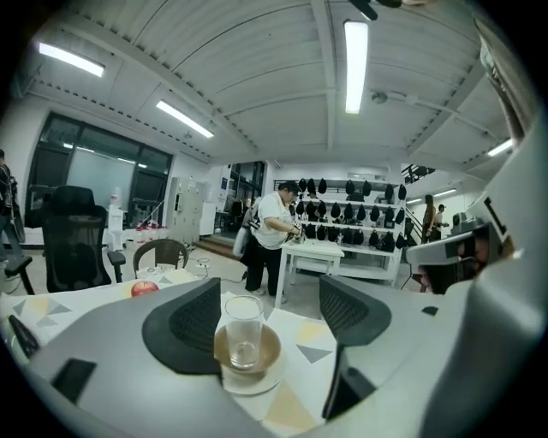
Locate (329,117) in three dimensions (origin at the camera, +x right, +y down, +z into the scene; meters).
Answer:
(0.922, -1.609, 1.701)

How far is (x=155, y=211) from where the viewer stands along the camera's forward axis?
288.3cm

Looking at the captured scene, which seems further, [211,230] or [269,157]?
[211,230]

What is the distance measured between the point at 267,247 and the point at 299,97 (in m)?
2.27

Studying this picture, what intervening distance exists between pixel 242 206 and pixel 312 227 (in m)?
4.24

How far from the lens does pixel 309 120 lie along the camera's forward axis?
207.4 centimetres

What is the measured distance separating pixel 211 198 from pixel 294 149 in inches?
131.03

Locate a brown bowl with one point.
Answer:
[271,345]

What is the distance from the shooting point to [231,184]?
5532 mm

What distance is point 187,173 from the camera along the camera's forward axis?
11.377ft

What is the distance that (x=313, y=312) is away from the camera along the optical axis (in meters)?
1.27

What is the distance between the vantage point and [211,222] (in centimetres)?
398.4

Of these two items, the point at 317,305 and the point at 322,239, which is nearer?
the point at 317,305

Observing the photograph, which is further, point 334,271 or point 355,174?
point 355,174

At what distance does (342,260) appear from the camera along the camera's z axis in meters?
2.66

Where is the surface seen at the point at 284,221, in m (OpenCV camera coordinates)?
(0.135, 0.053, 1.417)

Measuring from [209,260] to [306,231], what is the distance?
6.710 feet

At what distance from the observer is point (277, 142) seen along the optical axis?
2997 millimetres

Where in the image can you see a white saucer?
(258, 382)
